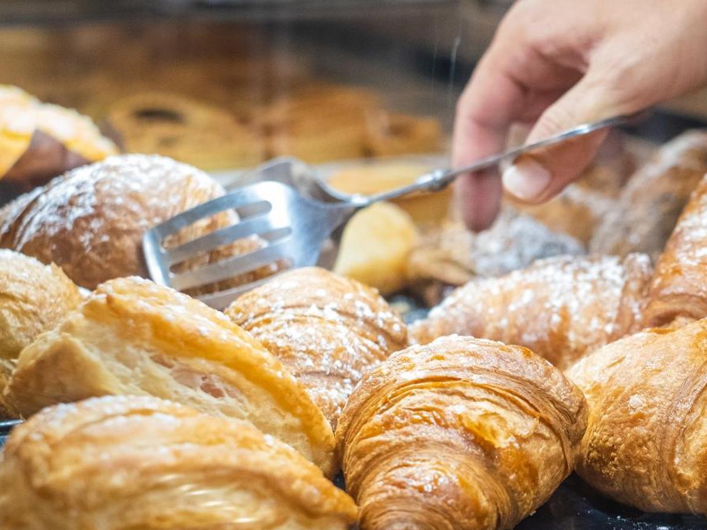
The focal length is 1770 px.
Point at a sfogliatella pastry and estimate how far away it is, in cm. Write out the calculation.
Position in the image: (166, 363)
Endpoints: (42, 335), (326, 421)
Apparent size = √((326 − 42)² + (421 − 335)²) = 297 px
Actual size ≈ 10.4 cm
Distance from the camera = focal length × actual size ÷ apparent size = 1770 × 10.4 ÷ 297 = 62.0 cm
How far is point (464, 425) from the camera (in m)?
0.642
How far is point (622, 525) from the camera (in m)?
0.667
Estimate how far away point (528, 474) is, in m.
0.647
